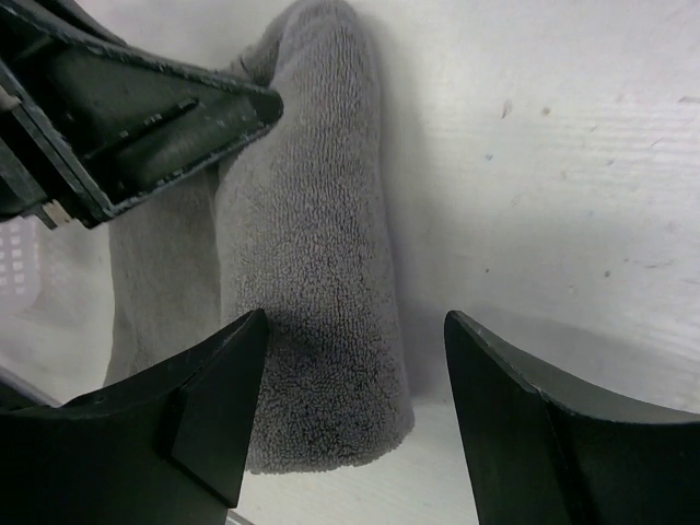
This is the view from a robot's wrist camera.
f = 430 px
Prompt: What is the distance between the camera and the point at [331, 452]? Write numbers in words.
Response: sixteen centimetres

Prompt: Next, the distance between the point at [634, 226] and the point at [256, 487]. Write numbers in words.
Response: twenty-six centimetres

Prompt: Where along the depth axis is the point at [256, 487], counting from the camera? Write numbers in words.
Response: twenty-eight centimetres

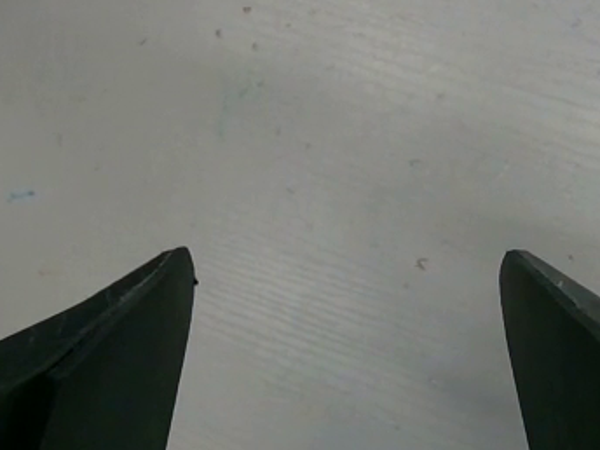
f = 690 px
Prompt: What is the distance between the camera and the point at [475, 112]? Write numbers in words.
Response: twenty-four centimetres

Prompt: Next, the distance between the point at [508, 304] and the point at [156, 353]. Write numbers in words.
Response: seven centimetres

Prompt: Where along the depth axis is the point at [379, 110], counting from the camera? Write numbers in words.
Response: twenty-five centimetres

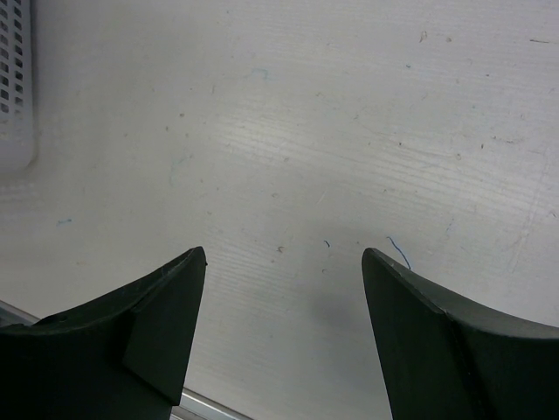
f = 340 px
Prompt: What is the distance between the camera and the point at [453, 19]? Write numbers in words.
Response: twenty-one centimetres

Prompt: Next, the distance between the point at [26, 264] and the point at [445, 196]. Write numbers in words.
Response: thirty-three centimetres

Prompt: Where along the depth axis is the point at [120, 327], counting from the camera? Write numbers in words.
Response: seven centimetres

